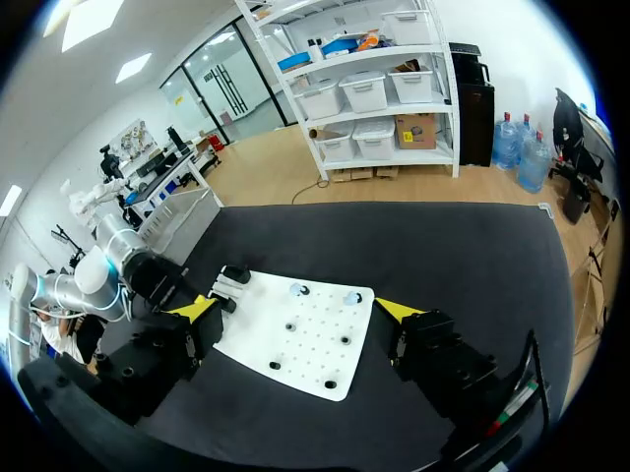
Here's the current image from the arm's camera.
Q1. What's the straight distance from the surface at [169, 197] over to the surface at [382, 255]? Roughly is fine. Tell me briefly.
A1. roughly 31 inches

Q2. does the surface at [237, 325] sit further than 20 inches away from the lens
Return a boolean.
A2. False

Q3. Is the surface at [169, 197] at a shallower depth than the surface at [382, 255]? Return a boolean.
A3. False

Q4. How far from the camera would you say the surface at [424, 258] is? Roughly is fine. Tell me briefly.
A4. The camera is 10 inches from the surface at [424, 258].

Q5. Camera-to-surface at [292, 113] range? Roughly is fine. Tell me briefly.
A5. Depth: 125 inches.

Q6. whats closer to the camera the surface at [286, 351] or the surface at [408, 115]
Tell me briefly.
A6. The surface at [286, 351], I think.

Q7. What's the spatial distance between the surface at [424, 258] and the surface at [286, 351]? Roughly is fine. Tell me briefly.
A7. 9 inches or so.

